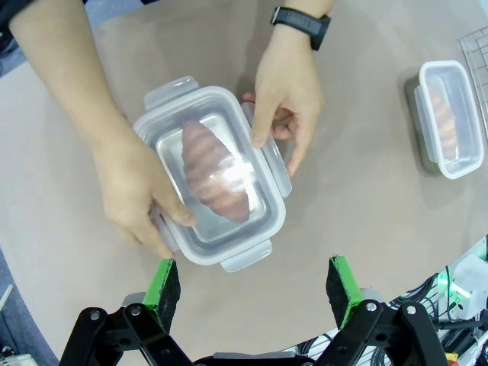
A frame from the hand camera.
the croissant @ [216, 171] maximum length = 13 cm
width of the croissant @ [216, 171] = 6 cm
